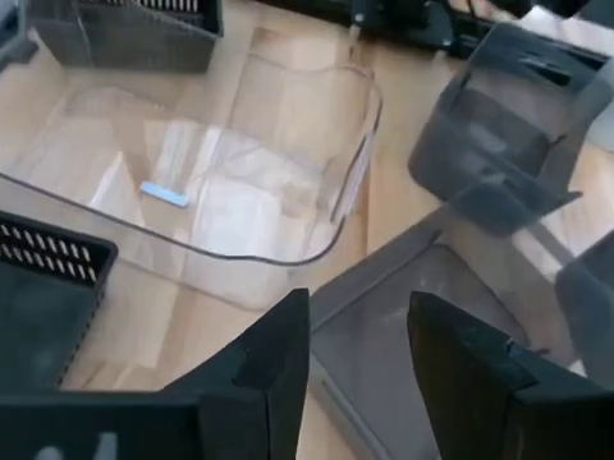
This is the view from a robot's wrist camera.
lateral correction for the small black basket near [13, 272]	left
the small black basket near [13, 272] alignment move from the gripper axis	22.1 centimeters left; 6.8 centimeters down
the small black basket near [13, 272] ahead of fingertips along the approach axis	15.4 centimeters
